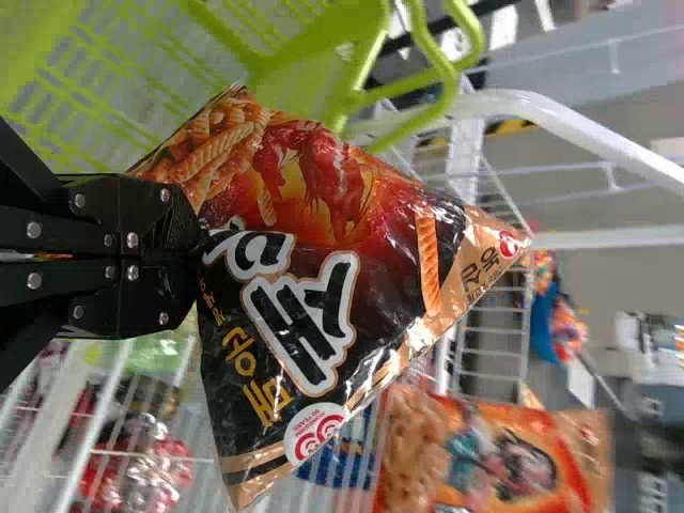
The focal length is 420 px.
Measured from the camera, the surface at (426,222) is seventeen centimetres away.
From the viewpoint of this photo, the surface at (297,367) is fifteen centimetres away.
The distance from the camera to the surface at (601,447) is thirty-nine centimetres.
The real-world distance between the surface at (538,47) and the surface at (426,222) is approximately two hundred thirty-seven centimetres.
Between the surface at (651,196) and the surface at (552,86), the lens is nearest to the surface at (651,196).
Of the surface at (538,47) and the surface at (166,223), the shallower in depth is the surface at (166,223).
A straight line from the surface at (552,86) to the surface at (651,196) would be seventy-eight centimetres long.
